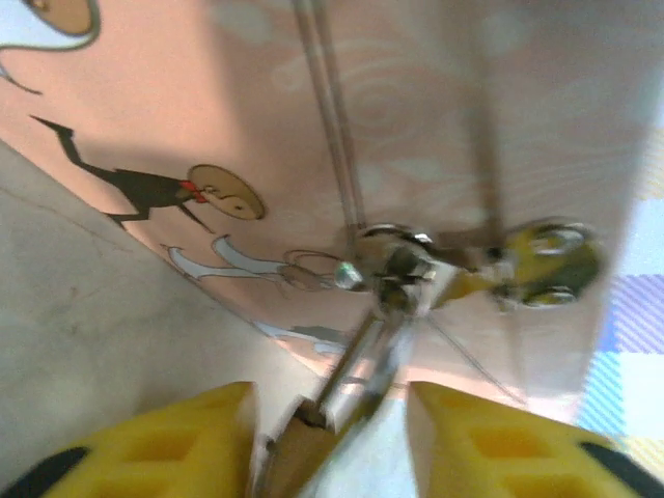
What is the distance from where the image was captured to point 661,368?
439 mm

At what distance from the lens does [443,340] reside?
0.308 feet

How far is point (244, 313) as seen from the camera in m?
0.11

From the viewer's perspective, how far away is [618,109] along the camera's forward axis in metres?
0.04

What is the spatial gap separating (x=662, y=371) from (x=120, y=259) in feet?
1.83

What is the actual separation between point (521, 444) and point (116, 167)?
0.267 feet

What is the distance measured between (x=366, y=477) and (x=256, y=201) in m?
0.17

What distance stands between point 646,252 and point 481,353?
0.50 metres

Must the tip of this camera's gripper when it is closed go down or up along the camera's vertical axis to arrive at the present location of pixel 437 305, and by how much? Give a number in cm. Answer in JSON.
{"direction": "up", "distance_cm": 2.5}

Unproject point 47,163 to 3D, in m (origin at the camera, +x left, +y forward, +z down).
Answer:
(0.046, 0.066, -0.014)

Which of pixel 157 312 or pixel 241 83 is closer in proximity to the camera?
pixel 241 83

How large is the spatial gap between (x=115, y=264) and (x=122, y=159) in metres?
0.03

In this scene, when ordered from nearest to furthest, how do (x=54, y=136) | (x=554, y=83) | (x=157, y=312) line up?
1. (x=554, y=83)
2. (x=54, y=136)
3. (x=157, y=312)

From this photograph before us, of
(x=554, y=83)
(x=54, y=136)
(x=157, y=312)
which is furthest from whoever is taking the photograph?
(x=157, y=312)

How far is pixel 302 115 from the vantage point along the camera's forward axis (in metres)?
0.05

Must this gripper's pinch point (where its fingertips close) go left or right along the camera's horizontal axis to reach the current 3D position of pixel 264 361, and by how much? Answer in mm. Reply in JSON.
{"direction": "left", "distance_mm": 19}

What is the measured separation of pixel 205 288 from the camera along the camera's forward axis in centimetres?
9.9

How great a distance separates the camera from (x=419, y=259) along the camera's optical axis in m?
0.07

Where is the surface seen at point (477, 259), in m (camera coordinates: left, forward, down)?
(-0.025, 0.067, 0.002)

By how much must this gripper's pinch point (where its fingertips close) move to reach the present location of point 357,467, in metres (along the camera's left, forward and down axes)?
(-0.013, 0.087, 0.061)

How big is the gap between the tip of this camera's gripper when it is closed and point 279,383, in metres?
0.04

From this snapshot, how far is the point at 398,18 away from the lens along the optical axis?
0.04 meters

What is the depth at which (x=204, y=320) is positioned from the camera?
100 mm

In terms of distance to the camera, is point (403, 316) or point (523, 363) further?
point (523, 363)

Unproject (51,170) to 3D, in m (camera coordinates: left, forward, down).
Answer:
(0.046, 0.068, -0.013)

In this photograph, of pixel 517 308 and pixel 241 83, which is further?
pixel 517 308
